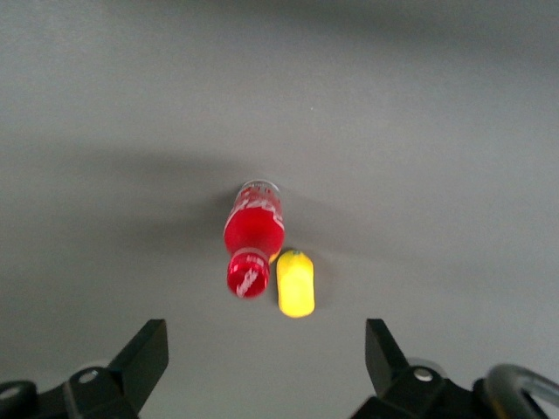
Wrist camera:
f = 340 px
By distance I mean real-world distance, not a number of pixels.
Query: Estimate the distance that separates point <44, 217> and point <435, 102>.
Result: about 45.2cm
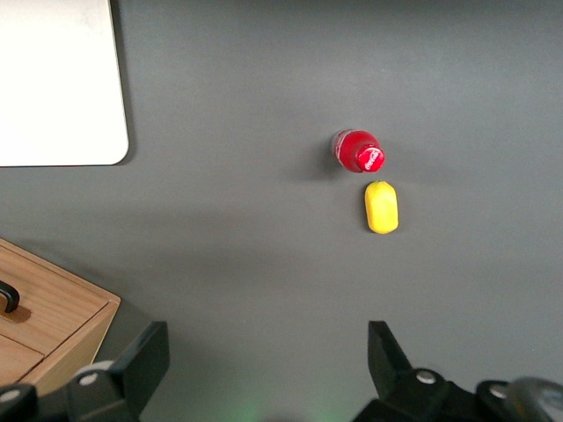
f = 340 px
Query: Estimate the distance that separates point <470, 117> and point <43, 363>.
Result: about 67.3cm
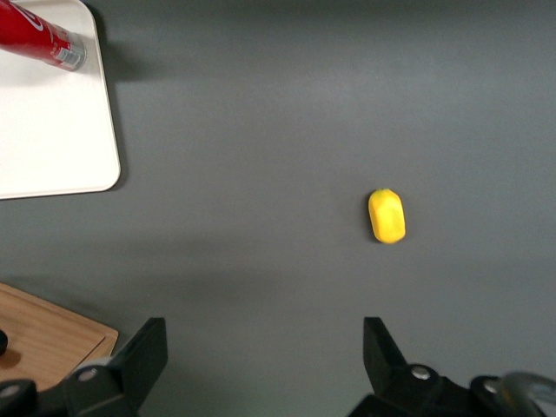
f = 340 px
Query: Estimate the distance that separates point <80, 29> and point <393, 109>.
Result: about 45.4cm
